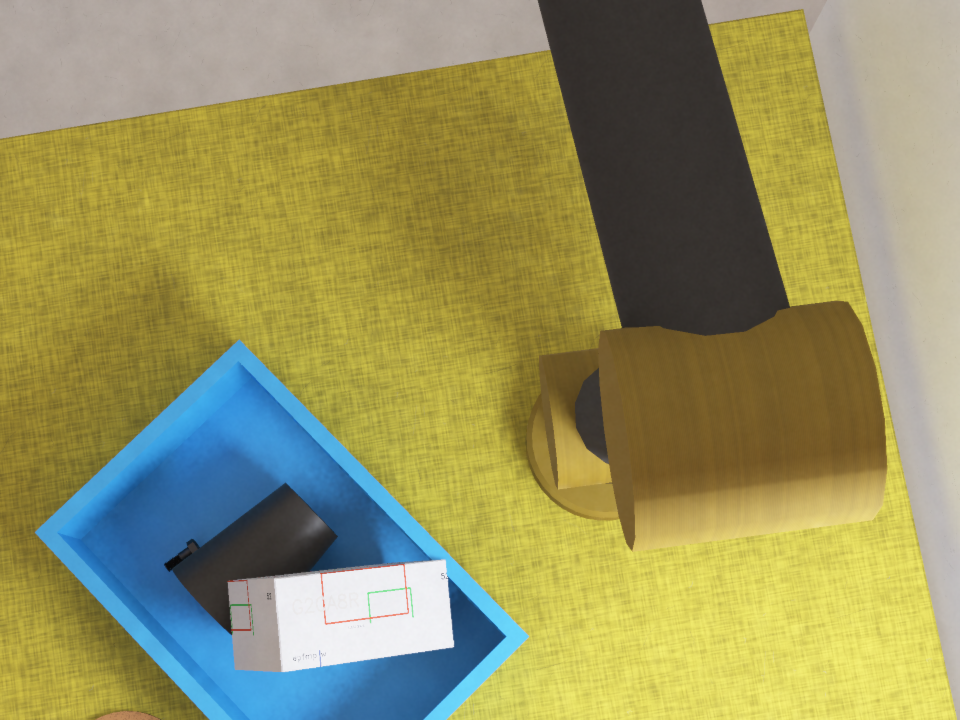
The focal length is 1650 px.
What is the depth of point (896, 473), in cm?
126.2
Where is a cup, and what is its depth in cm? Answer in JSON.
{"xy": [255, 550], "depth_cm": 117.5}
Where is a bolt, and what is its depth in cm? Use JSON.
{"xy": [182, 555], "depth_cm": 123.7}
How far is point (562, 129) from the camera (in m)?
1.31
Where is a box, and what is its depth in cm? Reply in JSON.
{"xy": [339, 615], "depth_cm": 112.3}
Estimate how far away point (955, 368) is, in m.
1.18
